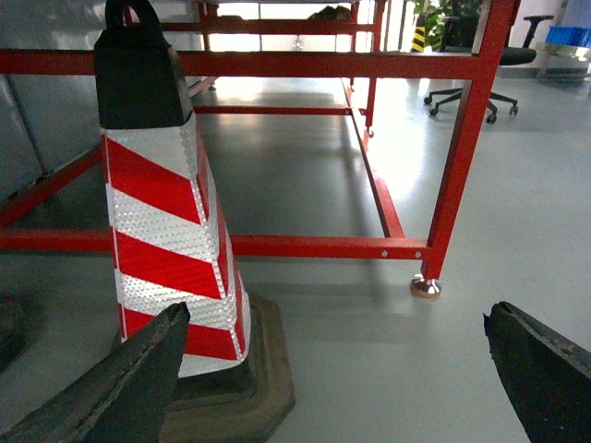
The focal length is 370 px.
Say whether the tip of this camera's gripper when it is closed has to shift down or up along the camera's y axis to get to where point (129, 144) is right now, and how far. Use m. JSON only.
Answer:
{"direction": "up", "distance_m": 0.129}

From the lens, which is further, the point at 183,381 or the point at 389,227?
the point at 389,227

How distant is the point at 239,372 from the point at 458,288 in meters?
0.608

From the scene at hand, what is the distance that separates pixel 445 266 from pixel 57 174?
126.2 cm

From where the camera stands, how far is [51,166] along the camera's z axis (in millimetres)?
1390

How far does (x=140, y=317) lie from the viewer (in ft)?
1.855

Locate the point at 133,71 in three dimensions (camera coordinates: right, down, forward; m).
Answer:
(-0.198, -0.186, 0.433)

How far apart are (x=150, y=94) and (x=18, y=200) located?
0.898 metres

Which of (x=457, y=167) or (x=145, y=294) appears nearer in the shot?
(x=145, y=294)

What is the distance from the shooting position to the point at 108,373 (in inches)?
2.75

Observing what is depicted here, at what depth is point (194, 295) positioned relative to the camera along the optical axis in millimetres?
564

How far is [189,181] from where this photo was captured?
1.620ft

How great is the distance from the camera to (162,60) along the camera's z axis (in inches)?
17.19

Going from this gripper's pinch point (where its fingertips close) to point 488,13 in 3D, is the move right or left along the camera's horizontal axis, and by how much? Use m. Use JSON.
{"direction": "right", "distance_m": 0.296}

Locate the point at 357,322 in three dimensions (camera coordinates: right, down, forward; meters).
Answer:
(0.130, 0.217, 0.857)

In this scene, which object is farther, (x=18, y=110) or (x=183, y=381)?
(x=18, y=110)

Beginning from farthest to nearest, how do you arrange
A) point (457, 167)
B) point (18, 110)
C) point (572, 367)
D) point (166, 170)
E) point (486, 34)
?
point (18, 110)
point (457, 167)
point (486, 34)
point (166, 170)
point (572, 367)

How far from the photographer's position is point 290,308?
89.5 centimetres

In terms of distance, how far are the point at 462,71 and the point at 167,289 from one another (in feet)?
2.046

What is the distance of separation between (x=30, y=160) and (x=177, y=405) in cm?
112.5

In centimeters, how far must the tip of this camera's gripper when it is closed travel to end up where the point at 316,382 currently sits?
67.5

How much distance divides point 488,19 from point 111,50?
575mm

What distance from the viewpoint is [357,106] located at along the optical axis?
2224 millimetres

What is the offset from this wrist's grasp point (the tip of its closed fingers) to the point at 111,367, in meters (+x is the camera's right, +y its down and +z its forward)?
(-0.046, 0.004, -0.030)

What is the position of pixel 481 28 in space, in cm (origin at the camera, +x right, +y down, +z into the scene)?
(30.9, -34.6, 63.1)

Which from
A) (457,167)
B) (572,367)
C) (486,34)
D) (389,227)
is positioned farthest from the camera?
(389,227)

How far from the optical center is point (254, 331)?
778mm
